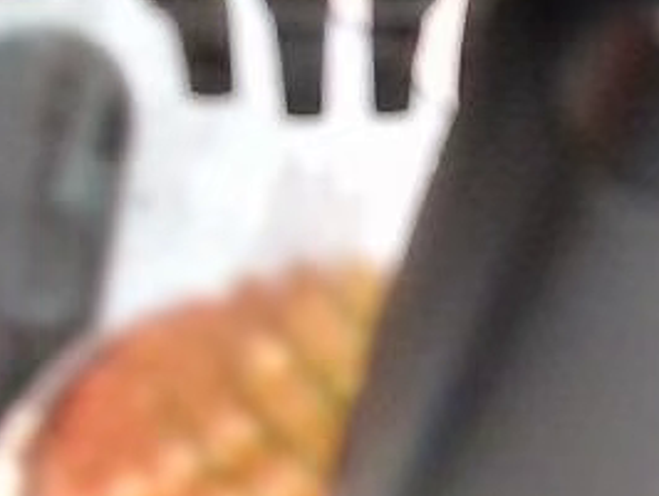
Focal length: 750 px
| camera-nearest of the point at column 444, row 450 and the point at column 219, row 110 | The point at column 444, row 450 |
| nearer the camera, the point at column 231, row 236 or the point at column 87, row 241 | The point at column 87, row 241 |
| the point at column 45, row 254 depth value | 23 cm |
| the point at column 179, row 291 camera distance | 26 cm |
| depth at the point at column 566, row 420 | 6 cm |
